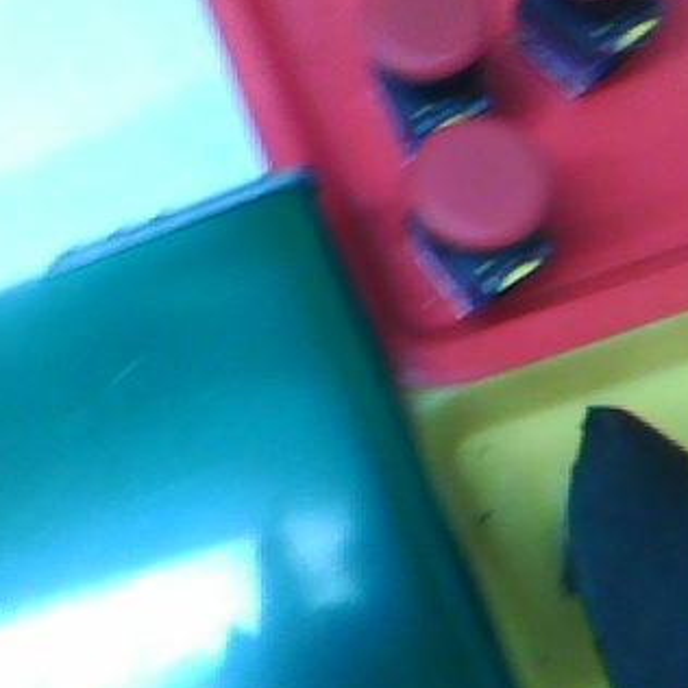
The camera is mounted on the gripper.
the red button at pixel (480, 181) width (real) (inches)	1.4
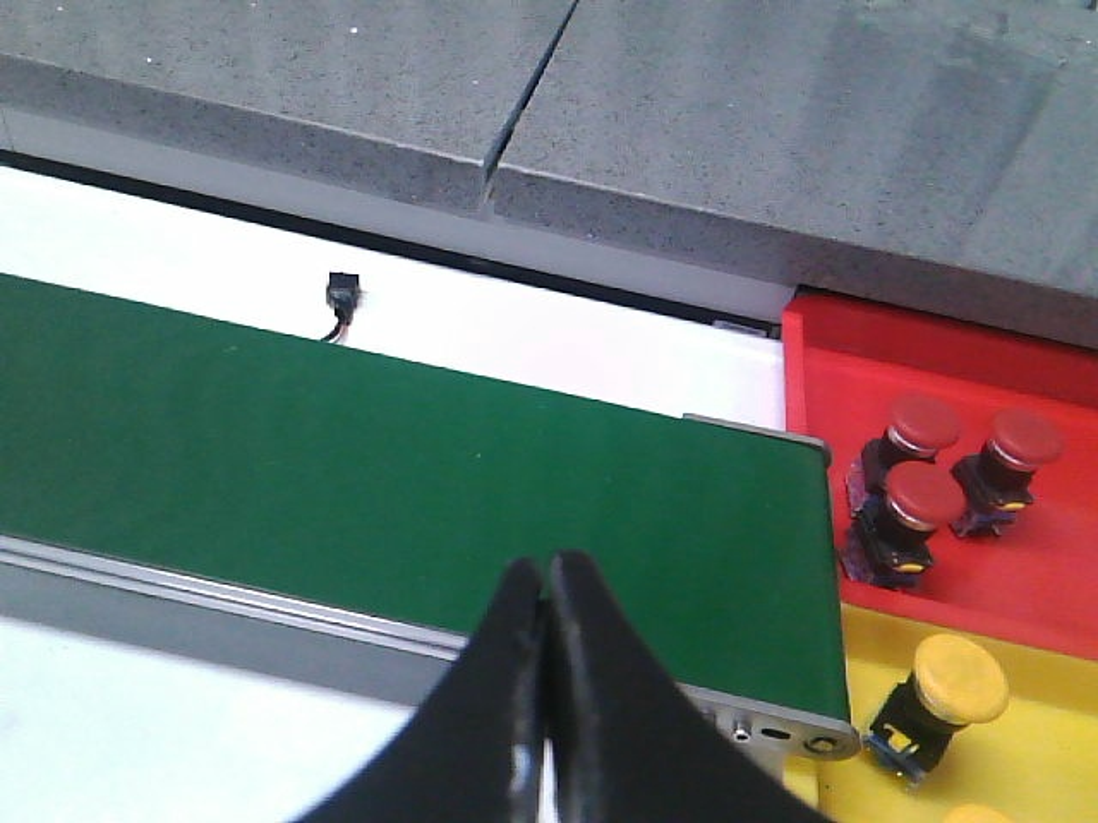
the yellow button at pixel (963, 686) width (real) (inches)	1.4
